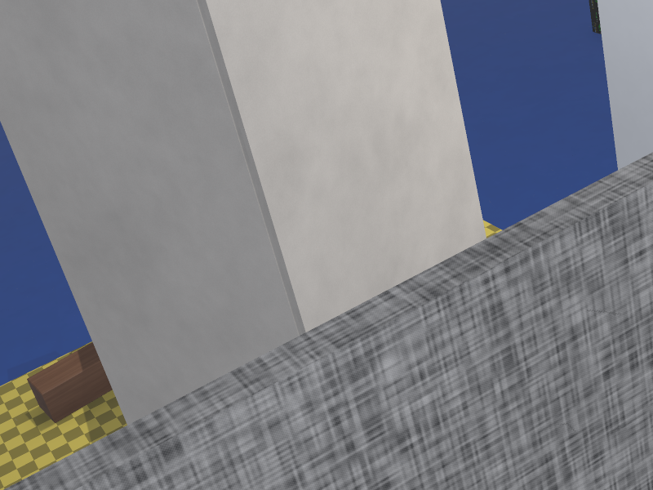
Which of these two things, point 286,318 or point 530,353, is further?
point 286,318

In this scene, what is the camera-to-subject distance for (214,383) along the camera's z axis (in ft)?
1.339

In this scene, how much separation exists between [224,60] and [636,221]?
0.260m

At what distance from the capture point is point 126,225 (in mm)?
750

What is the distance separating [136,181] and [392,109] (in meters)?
0.182

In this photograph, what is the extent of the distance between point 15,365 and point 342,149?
181.7 centimetres

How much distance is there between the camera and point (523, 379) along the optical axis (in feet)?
1.511

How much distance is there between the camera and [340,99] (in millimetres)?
706

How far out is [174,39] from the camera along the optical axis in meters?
0.623

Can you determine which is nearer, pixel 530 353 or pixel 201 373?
pixel 530 353

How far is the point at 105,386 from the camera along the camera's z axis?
1.073 meters

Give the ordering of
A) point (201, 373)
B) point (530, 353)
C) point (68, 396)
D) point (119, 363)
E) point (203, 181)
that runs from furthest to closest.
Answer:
point (68, 396)
point (119, 363)
point (201, 373)
point (203, 181)
point (530, 353)

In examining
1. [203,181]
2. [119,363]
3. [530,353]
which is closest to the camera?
[530,353]

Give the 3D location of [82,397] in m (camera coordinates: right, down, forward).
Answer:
(-0.237, 0.148, 1.061)

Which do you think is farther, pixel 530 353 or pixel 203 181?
pixel 203 181

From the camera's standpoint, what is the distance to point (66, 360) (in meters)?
1.077

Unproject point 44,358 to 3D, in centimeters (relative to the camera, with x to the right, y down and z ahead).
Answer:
(-60.9, 24.6, 236.2)

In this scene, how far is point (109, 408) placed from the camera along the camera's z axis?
105.2cm

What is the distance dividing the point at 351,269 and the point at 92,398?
0.433 meters

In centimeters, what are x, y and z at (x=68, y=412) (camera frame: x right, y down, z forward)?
(-25.0, 16.2, 105.7)

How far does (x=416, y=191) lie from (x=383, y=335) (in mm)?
386

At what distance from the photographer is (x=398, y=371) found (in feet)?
1.397

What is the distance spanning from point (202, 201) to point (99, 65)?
105 millimetres
